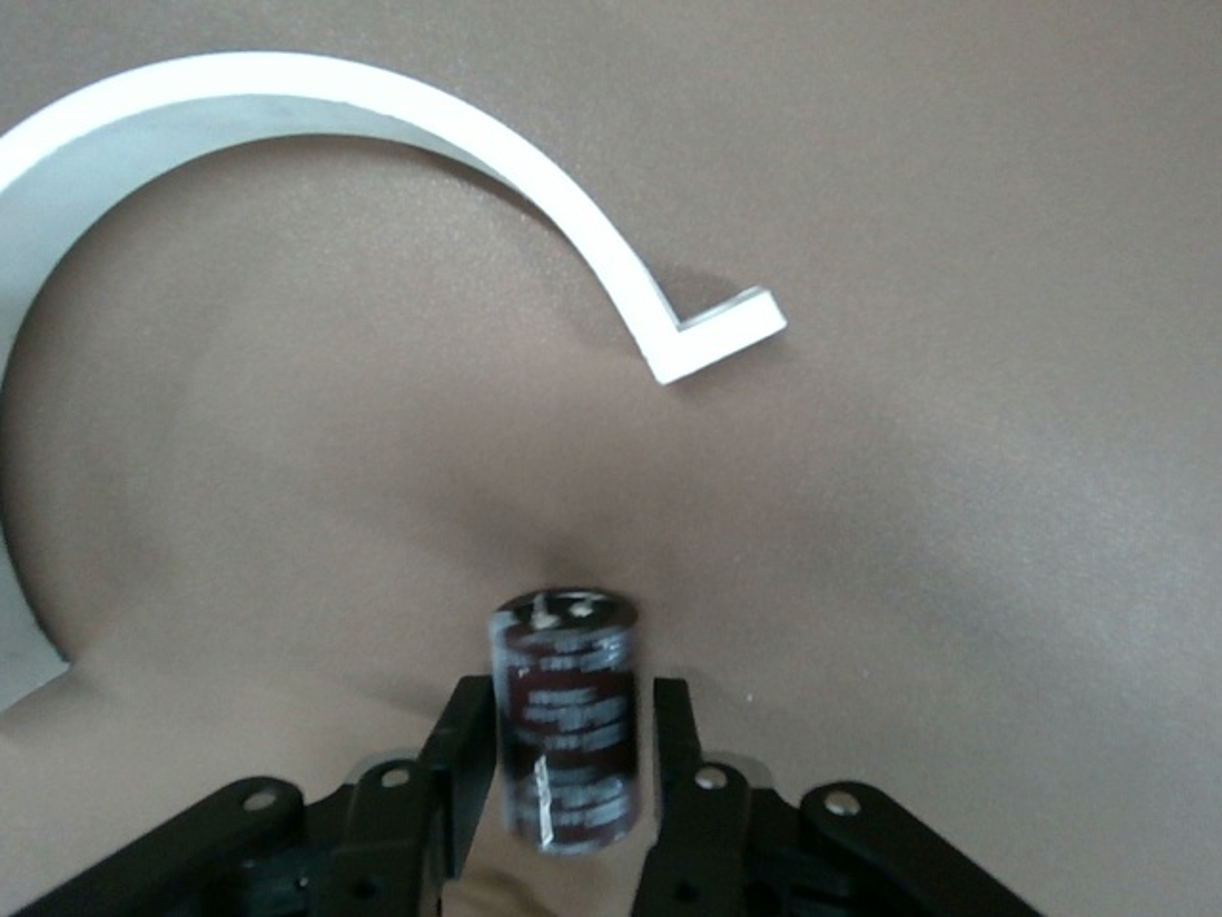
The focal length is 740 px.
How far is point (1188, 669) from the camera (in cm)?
17.2
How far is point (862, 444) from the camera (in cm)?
16.2
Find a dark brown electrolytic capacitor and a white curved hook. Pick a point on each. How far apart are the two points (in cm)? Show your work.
Dark brown electrolytic capacitor: pixel (566, 736), depth ≈ 14.1 cm
White curved hook: pixel (382, 115), depth ≈ 13.2 cm
Difference in the image plane ≈ 11.9 cm
Depth difference = 14.1 - 13.2 = 0.9 cm
Total distance = sqrt(difference in the image plane^2 + depth difference^2) = sqrt(11.9^2 + 0.9^2) = 11.9 cm
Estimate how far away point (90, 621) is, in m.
0.166
